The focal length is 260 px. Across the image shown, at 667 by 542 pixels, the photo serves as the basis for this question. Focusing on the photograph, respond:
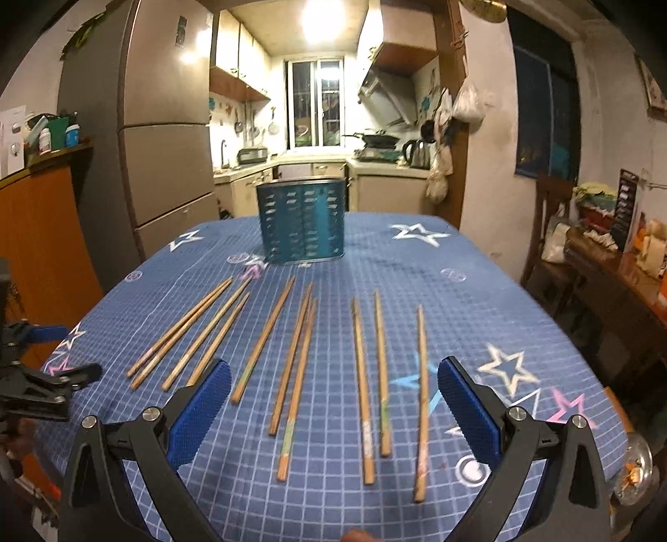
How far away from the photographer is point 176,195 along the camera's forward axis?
853 mm

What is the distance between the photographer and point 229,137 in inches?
98.94

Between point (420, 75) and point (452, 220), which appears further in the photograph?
point (420, 75)

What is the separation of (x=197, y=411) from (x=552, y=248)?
1.818 metres

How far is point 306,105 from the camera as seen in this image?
9.669ft

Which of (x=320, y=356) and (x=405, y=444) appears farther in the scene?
(x=320, y=356)

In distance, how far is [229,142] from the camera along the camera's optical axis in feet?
8.285

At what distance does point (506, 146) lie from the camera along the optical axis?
110.9 cm

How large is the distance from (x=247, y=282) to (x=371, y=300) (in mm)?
193

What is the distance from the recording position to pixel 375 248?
50.3 cm

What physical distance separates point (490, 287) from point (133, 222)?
38.67 inches

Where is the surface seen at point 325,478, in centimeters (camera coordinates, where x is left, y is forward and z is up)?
(0.6, 13.7, -14.5)

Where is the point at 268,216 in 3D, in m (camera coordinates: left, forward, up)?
(0.107, 0.415, 0.091)

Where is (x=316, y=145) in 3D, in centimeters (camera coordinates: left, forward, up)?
(23.4, 321.4, 171.9)

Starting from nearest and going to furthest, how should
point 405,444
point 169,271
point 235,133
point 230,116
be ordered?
1. point 405,444
2. point 169,271
3. point 230,116
4. point 235,133

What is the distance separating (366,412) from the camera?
0.613ft

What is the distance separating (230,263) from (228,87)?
2.408 metres

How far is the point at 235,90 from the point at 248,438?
2908mm

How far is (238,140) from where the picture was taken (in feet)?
9.012

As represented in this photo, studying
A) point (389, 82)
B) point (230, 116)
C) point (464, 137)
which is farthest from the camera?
point (230, 116)

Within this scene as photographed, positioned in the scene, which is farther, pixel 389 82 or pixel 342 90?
pixel 342 90

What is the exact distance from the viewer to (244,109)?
8.845ft

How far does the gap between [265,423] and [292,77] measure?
376.8 cm
